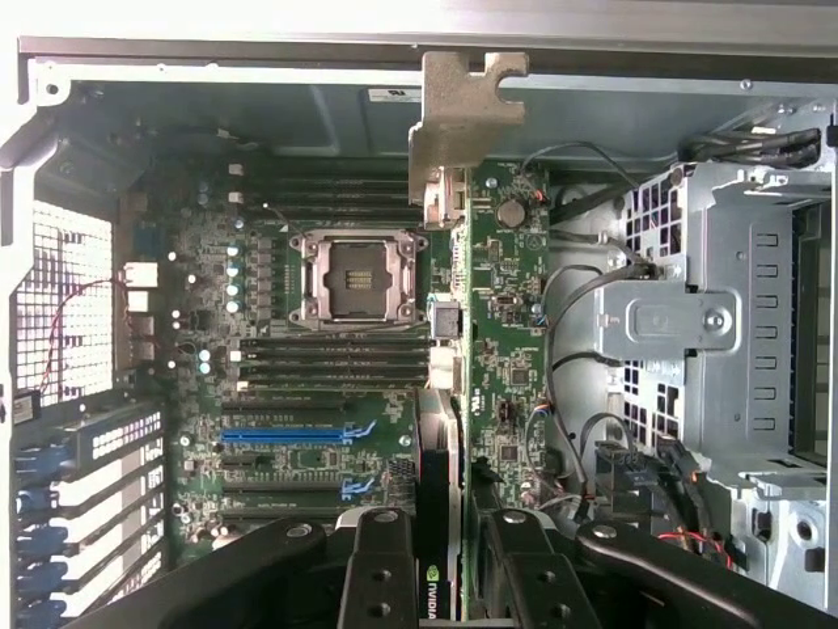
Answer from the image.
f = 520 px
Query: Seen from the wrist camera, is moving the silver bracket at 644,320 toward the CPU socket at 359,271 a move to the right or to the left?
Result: left
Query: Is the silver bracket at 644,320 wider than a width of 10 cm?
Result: no
